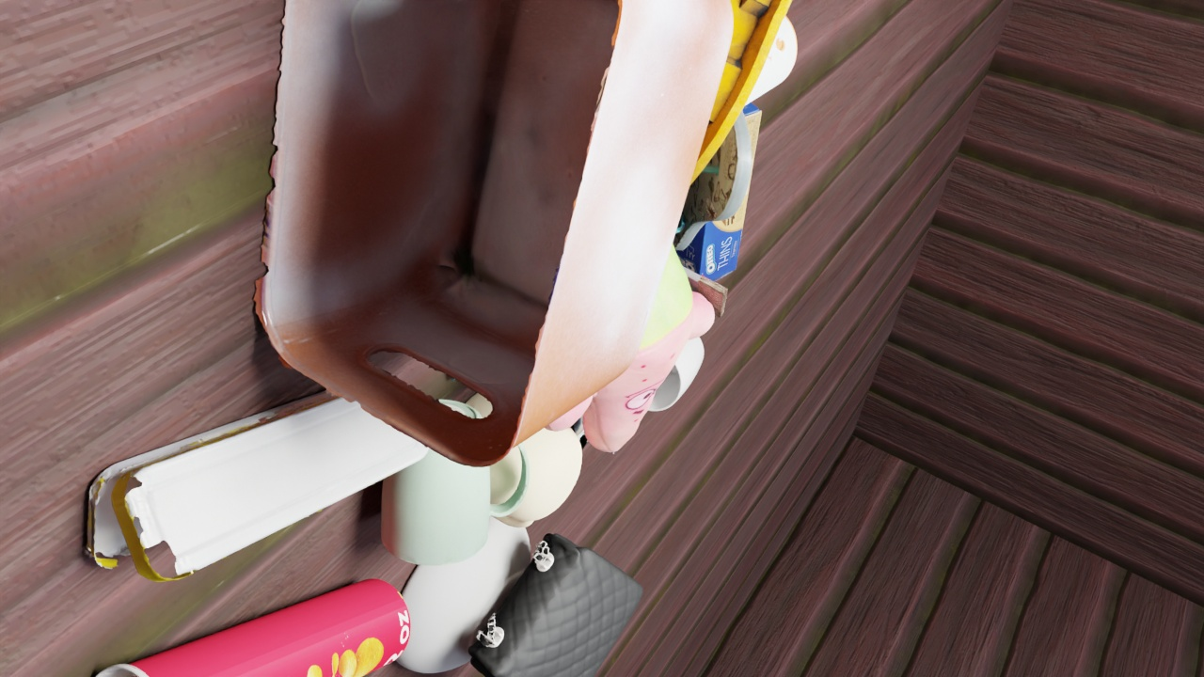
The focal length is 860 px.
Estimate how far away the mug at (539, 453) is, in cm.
74.3
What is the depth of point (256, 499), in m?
0.486
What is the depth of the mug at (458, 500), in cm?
65.6
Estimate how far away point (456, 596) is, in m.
0.800
